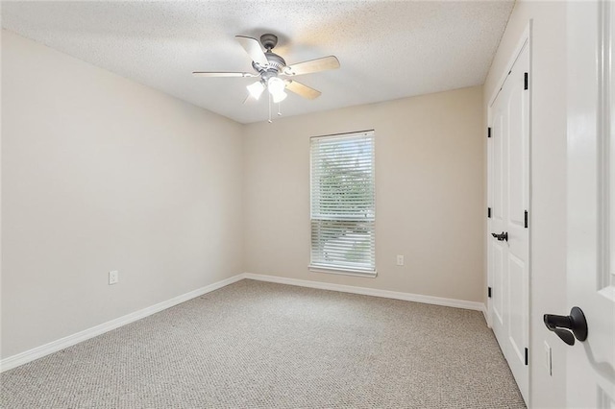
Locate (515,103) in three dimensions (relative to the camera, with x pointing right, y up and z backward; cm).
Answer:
(133, 65, -183)

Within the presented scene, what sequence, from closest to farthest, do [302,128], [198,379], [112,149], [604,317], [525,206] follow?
[604,317]
[525,206]
[198,379]
[112,149]
[302,128]

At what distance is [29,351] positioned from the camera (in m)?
2.21

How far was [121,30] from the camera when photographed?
213cm

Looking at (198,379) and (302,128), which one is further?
(302,128)

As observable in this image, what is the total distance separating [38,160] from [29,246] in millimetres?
674

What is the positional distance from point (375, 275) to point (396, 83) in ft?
7.56

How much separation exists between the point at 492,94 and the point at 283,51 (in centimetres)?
188

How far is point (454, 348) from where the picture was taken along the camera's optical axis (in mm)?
2336

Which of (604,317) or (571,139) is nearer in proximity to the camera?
(604,317)

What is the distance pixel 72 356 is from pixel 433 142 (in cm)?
402

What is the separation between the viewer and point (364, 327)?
9.04 ft

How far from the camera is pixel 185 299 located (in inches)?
140

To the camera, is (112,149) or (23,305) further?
(112,149)

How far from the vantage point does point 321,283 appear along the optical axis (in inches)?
159

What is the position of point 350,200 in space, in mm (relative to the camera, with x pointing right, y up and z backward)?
(580, 59, -3895)

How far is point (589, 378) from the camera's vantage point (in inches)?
23.1

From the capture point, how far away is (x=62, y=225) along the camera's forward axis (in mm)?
2432

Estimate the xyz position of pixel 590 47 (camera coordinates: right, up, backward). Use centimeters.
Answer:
(57, 32, -58)

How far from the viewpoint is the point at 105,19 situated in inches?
79.5

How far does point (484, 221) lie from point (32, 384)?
4.09m

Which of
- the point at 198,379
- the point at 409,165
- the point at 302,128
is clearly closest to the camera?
the point at 198,379

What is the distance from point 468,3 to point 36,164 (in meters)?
3.37
